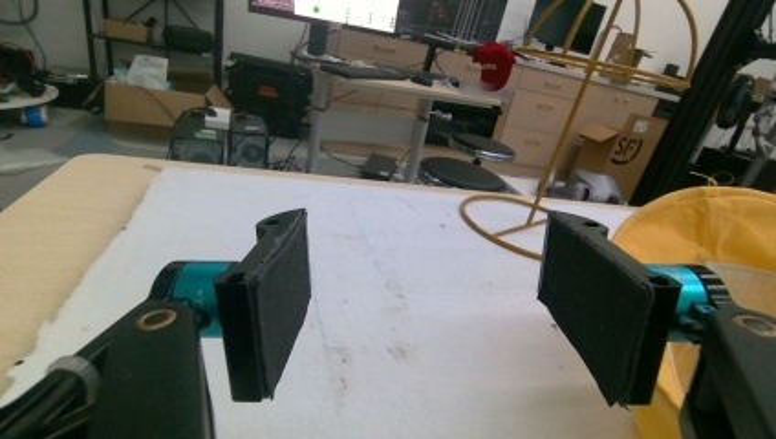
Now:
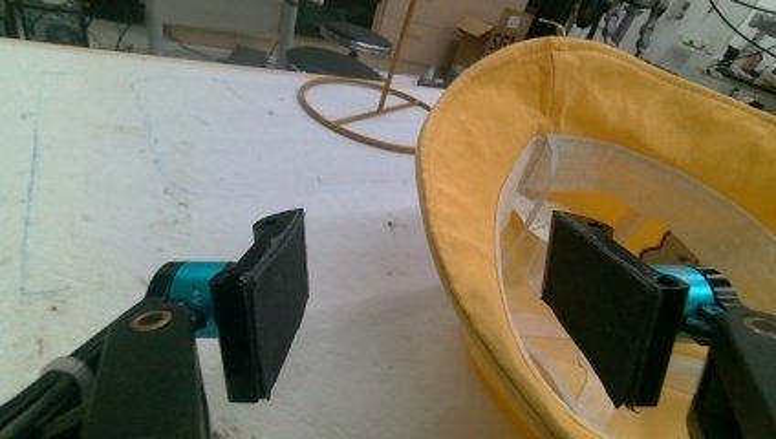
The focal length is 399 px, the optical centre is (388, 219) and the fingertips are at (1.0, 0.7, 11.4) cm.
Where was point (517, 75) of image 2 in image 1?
[675, 216]
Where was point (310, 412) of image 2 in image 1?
out of view
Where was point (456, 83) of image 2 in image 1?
[625, 223]
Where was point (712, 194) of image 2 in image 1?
out of view
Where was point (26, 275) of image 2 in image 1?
[324, 336]
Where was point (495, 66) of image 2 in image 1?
[655, 210]
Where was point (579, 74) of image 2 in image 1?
[732, 214]
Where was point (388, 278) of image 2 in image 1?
[560, 371]
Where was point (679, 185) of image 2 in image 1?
out of view
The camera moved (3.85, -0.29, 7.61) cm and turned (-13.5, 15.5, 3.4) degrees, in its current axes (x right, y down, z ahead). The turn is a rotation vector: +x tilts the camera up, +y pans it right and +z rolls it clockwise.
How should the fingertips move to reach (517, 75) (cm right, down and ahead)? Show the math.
In image 1: (675, 216)
Lens distortion: small
With the camera's turn undone = (675, 216) rotated by (13.5, -15.5, -3.4) degrees = (538, 114)
Disparity in y = 114 − 75 = 39 px
Pixels from centre = 114 − 219 = -105 px
Depth = (focal length × move down − pixels from centre × move ahead) ÷ disparity = (399 × (-0.29) − (-105) × 7.61) ÷ 39 = (-115.71 − (-799.05)) ÷ 39 = 683.34 ÷ 39 = 17.5 cm
Right of the camera = (x − centre x) × depth ÷ focal length = (517 − 388) × 17.5 ÷ 399 = 5.7 cm
Down from the camera = (y − centre y) × depth ÷ focal length = (75 − 219) × 17.5 ÷ 399 = -6.3 cm
From the fingertips = (right, down, depth) − fingertips = (5.7, -6.3, 17.5) − (1.0, 0.7, 11.4) = (4.7, -7.0, 6.1) cm
Is that point where the fingertips would close? no
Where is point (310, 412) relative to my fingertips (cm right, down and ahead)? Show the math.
In image 1: out of view, so can't triangulate
Depth ≈ 13.8 cm
Right of the camera = (x − centre x) × depth ÷ focal length = (310 − 388) × 13.8 ÷ 399 = -2.7 cm
Down from the camera = (y − centre y) × depth ÷ focal length = (412 − 219) × 13.8 ÷ 399 = 6.7 cm
From the fingertips = (right, down, depth) − fingertips = (-2.7, 6.7, 13.8) − (1.0, 0.7, 11.4) = (-3.7, 6.0, 2.4) cm
Is that point where the fingertips would close? no
